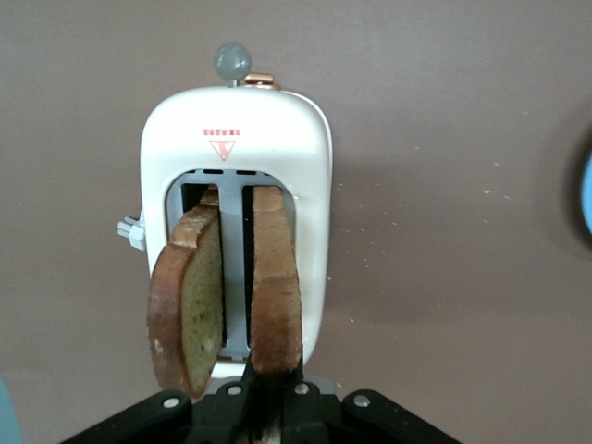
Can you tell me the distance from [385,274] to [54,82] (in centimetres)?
41.7

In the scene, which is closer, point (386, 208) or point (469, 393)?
point (386, 208)

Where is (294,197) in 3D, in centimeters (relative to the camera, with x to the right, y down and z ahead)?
(-0.3, -1.8, 23.2)

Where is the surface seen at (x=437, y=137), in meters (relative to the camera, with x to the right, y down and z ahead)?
(0.144, -0.092, 0.370)

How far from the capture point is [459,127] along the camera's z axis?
0.365 m

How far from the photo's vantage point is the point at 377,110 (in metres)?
0.365

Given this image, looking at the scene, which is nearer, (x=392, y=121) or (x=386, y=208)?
(x=392, y=121)

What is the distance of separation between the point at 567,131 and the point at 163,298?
40.7cm

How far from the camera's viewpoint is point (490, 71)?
34.8cm

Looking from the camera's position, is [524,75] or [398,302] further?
[398,302]

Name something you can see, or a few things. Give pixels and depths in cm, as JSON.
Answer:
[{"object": "bread slice", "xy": [277, 296], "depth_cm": 12.4}]

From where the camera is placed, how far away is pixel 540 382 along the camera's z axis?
0.455 m

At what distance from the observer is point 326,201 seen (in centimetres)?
24.1

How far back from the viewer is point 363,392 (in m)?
0.111

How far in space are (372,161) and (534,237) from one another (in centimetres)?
20.2

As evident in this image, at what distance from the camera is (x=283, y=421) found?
9.6cm

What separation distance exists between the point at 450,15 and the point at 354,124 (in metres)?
0.132

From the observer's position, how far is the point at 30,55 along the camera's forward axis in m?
0.367
